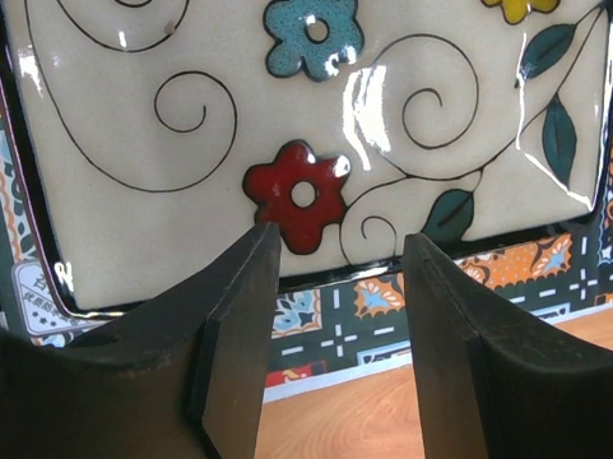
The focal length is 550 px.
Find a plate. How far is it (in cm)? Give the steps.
Pixel: (302, 37)
Edges: (3, 86), (611, 86)
Span in the image = 611 - 3 = 608 px
True span ~ 21.4 cm
Distance from the camera = focal length * true span / span in the image = 550 * 21.4 / 608 = 19.4 cm
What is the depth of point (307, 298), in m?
0.219
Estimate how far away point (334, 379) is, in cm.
23.0
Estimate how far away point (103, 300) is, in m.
0.183
